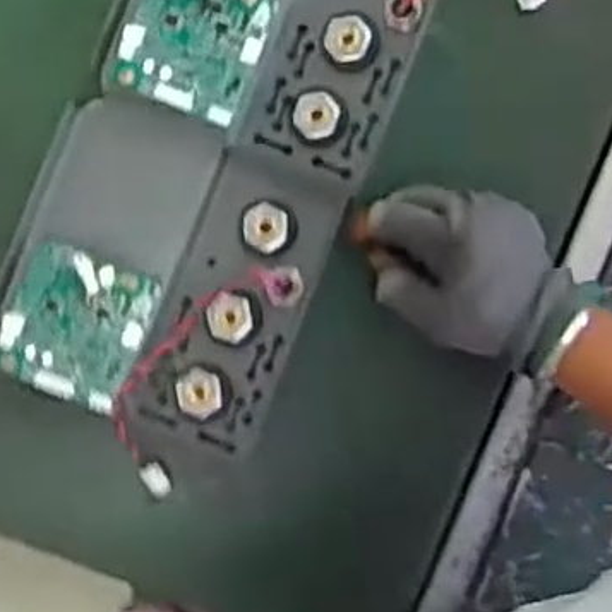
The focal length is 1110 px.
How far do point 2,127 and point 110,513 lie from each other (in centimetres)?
21.5

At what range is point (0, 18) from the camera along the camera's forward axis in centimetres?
58.9

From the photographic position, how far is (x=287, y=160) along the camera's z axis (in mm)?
582

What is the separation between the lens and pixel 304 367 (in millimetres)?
587

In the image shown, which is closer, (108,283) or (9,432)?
(108,283)

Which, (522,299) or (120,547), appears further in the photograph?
(120,547)

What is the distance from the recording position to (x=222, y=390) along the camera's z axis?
0.581 m

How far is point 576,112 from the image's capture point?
23.85 inches

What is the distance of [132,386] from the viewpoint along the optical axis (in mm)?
595

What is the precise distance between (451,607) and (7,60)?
38.3cm

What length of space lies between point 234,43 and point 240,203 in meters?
0.081

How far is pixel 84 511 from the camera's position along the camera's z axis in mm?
616

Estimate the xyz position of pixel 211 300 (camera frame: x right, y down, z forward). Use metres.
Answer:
(-0.049, -0.003, 0.579)

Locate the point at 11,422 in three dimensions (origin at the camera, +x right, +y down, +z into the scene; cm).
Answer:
(-15.9, 6.3, 61.3)

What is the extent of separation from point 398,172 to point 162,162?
127 mm

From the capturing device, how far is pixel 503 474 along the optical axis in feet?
2.031

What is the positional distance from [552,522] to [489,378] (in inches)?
3.63

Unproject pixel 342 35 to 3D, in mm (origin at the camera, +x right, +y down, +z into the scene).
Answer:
(19, -139, 568)

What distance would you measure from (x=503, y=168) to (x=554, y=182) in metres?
0.030

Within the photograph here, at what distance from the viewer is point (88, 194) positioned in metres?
0.588

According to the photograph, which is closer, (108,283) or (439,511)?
(108,283)
